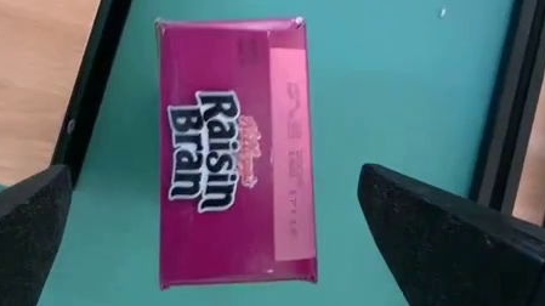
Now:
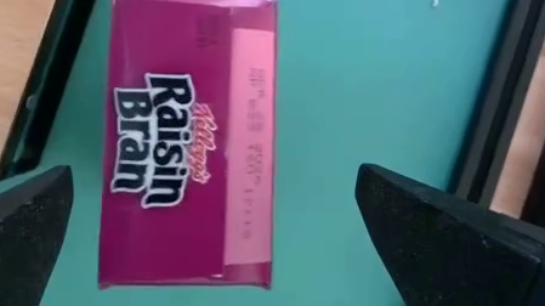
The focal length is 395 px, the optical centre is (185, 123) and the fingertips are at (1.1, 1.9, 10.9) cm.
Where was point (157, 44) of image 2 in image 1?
[204, 66]
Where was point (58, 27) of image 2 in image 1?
[91, 55]
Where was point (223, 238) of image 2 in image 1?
[273, 237]
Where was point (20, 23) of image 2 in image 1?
[59, 54]
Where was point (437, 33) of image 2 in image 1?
[447, 42]
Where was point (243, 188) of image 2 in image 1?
[288, 190]
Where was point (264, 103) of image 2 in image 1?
[300, 113]
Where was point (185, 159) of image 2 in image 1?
[234, 166]
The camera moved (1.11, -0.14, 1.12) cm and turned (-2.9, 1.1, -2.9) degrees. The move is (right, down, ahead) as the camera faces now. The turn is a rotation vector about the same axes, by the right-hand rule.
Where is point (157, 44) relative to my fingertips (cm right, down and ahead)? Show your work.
In image 1: (204, 66)
Lens distortion: small
With the camera's turn undone = (204, 66) rotated by (2.9, -1.1, 2.9) degrees = (200, 46)
Parallax in x = 200 − 157 = 43 px
Pixels from centre = 200 − 185 = 15 px
Depth = (focal length × move right − pixels from centre × move ahead) / parallax = (395 × 1.11 − 15 × 1.12) / 43 = (438.45 − 16.8) / 43 = 421.65 / 43 = 9.8 cm
Right of the camera = (x − centre x) × depth / focal length = (157 − 185) × 9.8 / 395 = -0.7 cm
Down from the camera = (y − centre y) × depth / focal length = (44 − 123) × 9.8 / 395 = -2.0 cm
Offset = (right, down, depth) − fingertips = (-0.7, -2.0, 9.8) − (1.1, 1.9, 10.9) = (-1.8, -3.9, -1.1) cm
Is that point where the fingertips would close? no
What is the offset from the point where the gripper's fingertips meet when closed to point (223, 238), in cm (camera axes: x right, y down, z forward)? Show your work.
In image 1: (273, 237)
Lens distortion: small
With the camera's turn undone = (273, 237) rotated by (2.9, -1.1, 2.9) degrees = (259, 219)
Parallax in x = 259 − 223 = 36 px
Pixels from centre = 259 − 185 = 74 px
Depth = (focal length × move right − pixels from centre × move ahead) / parallax = (395 × 1.11 − 74 × 1.12) / 36 = (438.45 − 82.88) / 36 = 355.57 / 36 = 9.9 cm
Right of the camera = (x − centre x) × depth / focal length = (223 − 185) × 9.9 / 395 = 1.0 cm
Down from the camera = (y − centre y) × depth / focal length = (238 − 123) × 9.9 / 395 = 2.9 cm
Offset = (right, down, depth) − fingertips = (1.0, 2.9, 9.9) − (1.1, 1.9, 10.9) = (-0.1, 1.0, -1.0) cm
Is that point where the fingertips would close? yes
